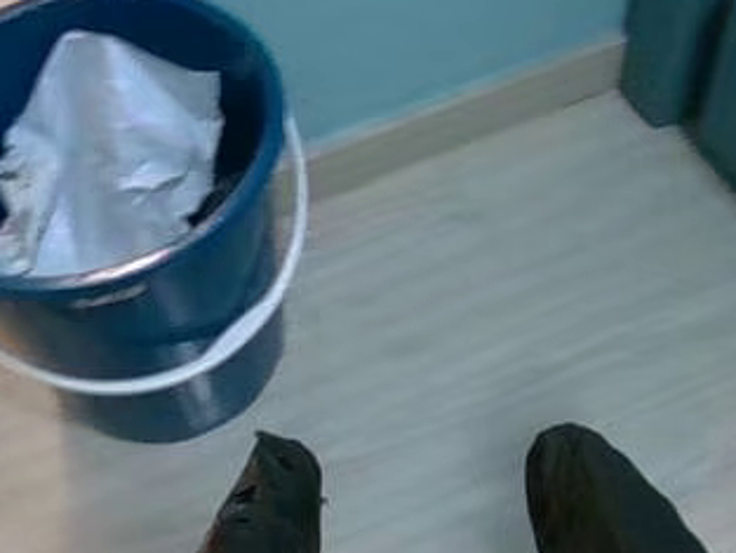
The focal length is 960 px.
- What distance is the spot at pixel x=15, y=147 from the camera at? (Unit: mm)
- 765 millimetres
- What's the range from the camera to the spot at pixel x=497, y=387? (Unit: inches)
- 34.1 inches
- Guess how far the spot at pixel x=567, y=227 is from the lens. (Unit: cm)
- 96.6 centimetres
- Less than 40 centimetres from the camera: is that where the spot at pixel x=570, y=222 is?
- no
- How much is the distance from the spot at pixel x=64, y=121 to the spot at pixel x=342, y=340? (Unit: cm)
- 31.1 centimetres
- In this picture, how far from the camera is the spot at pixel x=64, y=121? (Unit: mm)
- 766 millimetres
